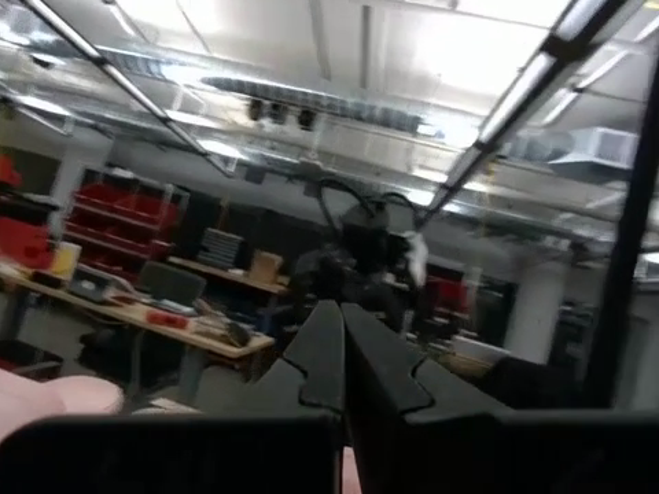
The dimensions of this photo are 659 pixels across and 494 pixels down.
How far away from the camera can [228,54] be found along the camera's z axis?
164.98 inches

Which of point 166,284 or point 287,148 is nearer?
point 166,284

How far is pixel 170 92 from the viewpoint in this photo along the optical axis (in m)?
4.720

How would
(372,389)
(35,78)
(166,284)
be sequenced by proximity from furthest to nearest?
(35,78), (166,284), (372,389)

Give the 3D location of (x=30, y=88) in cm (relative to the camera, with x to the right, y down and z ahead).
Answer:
(-332.8, -177.0, 471.7)

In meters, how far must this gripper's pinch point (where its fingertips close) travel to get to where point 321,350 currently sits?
0.032

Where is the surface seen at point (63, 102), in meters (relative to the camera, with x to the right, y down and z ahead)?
(-3.074, -1.678, 4.930)

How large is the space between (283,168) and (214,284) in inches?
60.22

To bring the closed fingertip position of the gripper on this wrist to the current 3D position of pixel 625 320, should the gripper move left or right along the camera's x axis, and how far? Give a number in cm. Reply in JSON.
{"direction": "right", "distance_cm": 47.1}

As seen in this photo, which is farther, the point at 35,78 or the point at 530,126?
the point at 35,78

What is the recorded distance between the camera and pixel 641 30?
274.5cm

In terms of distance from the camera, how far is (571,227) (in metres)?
4.977

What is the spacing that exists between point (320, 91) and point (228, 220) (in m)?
1.755

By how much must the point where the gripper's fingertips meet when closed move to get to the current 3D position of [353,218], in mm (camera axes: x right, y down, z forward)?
(27, -56, 470)

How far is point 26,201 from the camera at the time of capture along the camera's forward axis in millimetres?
2642

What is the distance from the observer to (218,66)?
4.170m

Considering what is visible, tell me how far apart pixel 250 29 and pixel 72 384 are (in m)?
3.883

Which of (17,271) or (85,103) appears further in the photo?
(85,103)

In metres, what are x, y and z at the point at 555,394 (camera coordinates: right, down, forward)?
(1.066, 0.700, 2.162)

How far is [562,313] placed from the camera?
15.548 feet

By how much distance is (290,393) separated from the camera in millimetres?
63

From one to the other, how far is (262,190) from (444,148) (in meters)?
2.005

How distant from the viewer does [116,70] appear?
4.037 metres

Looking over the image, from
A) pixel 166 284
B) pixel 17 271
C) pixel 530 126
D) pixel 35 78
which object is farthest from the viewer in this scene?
pixel 35 78

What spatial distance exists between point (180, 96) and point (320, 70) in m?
1.739

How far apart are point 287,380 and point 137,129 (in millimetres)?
5639

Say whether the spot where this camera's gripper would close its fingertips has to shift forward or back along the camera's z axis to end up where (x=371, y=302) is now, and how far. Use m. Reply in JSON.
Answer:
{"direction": "forward", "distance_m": 0.399}
